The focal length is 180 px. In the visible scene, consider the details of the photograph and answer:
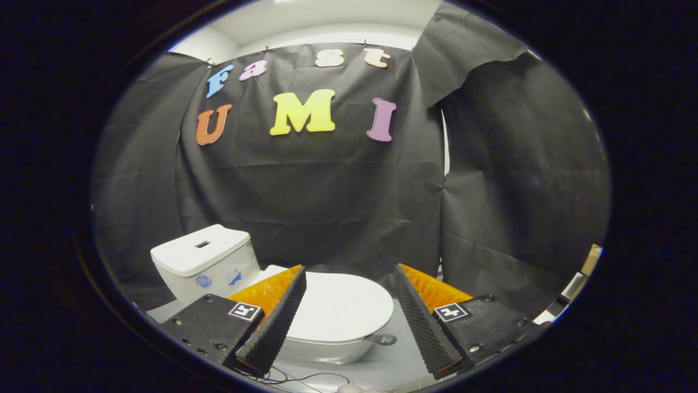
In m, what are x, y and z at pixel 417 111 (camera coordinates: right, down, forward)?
(0.387, -0.615, 0.893)

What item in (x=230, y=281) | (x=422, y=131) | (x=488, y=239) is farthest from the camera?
(x=422, y=131)

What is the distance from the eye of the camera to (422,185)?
3.252 ft

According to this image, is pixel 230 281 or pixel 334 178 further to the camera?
pixel 334 178

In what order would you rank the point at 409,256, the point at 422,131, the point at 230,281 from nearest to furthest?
the point at 230,281
the point at 422,131
the point at 409,256

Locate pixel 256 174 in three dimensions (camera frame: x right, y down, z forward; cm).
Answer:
(-62.3, -18.0, 98.4)

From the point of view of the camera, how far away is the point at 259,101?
0.867m

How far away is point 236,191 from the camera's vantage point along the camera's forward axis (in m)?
1.002

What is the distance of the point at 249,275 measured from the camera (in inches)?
19.33

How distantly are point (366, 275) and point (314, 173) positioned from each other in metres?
0.884

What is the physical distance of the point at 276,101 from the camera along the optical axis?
2.857 feet

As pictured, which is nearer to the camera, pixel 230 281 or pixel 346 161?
pixel 230 281

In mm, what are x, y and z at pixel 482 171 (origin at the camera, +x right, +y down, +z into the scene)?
(572, -143, 619)

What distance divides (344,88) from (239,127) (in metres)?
0.750

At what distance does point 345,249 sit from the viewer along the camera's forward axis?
114.0 centimetres

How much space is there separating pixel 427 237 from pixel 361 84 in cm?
119.8

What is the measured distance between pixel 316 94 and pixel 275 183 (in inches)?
27.04

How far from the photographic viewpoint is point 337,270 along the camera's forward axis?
116.4cm

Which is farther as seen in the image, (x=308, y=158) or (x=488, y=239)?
(x=308, y=158)

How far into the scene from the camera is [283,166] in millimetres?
984

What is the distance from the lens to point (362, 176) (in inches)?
40.55

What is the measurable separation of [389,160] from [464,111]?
0.560 metres

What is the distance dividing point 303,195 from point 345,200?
0.257 metres
